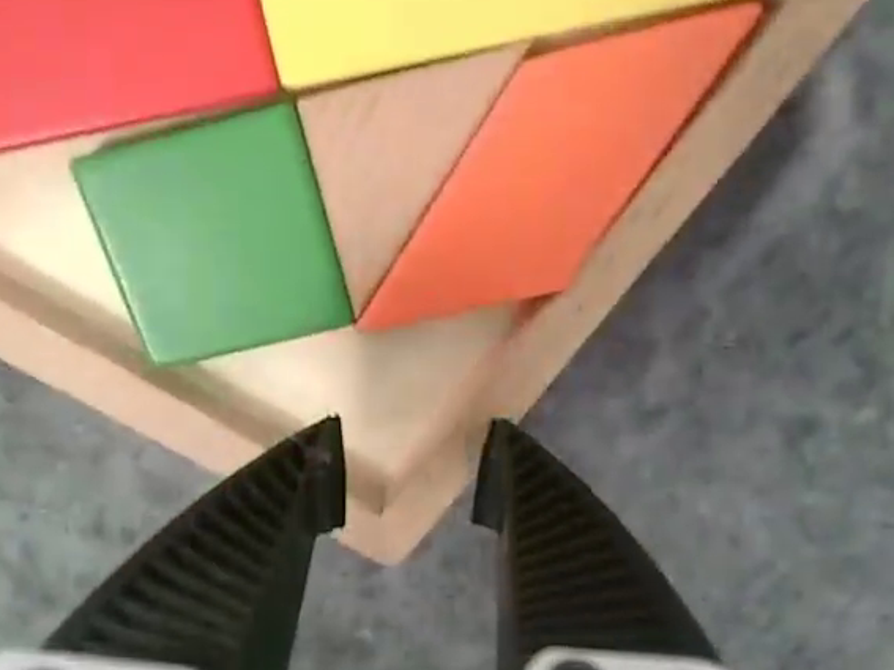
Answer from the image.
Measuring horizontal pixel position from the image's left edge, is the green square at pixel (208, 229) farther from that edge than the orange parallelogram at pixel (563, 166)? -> No.
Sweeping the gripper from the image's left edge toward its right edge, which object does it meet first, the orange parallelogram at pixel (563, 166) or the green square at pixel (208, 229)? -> The green square.
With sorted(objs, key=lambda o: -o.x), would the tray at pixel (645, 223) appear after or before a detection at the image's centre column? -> Before.
